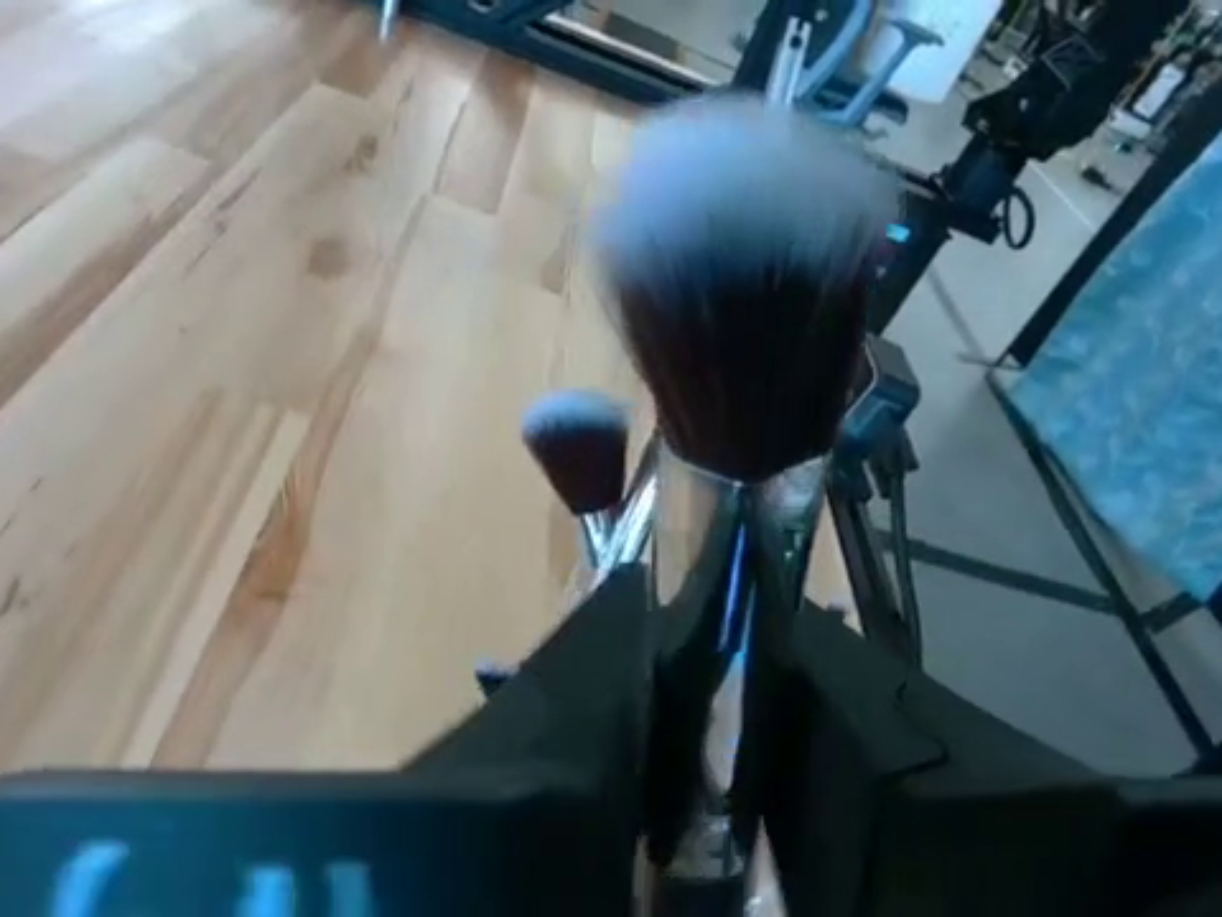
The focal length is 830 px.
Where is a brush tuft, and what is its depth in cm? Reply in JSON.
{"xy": [574, 429], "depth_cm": 17.3}
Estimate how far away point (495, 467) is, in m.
0.329
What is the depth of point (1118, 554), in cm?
227.6
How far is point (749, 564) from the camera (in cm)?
7.3
